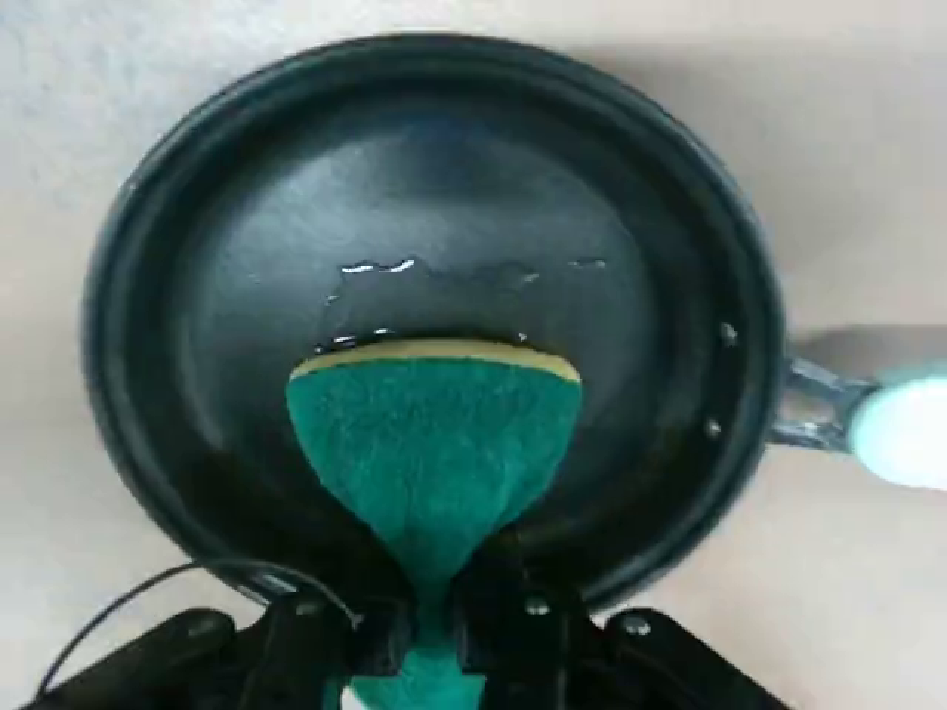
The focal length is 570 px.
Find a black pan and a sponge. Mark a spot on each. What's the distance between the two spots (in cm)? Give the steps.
Black pan: at (422, 184), depth ~ 13.8 cm
Sponge: at (435, 437), depth ~ 12.8 cm
Difference in the image plane ~ 6.0 cm
Depth difference = 13.8 - 12.8 = 1.0 cm
Total distance = sqrt(difference in the image plane**2 + depth difference**2) = sqrt(6.0**2 + 1.0**2) = 6.1 cm
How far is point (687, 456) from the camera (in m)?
0.161
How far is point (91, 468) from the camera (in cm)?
18.0
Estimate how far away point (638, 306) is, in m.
0.153
